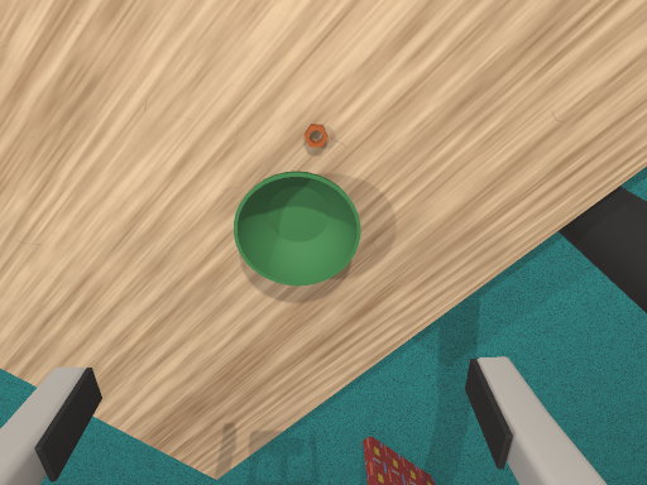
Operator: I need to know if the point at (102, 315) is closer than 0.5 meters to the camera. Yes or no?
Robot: Yes
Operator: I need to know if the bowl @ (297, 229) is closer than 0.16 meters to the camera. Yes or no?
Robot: No
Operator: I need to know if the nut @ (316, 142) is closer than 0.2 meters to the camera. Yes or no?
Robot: No
